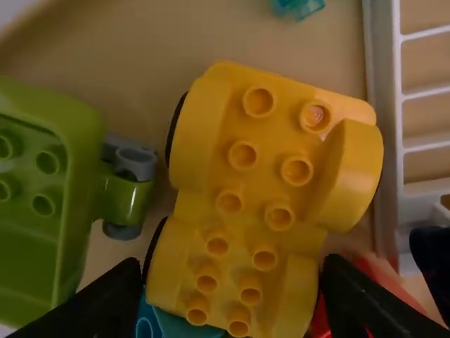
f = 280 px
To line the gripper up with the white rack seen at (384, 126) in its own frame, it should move 2.0 inches right and 1.8 inches up.
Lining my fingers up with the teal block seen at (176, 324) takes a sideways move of 0.8 inches left.
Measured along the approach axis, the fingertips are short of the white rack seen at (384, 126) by 0.8 inches.
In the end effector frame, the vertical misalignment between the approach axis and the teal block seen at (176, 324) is 0.6 inches down.
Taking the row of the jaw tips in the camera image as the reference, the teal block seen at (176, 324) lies below it.
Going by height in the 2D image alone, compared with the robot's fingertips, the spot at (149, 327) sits lower.
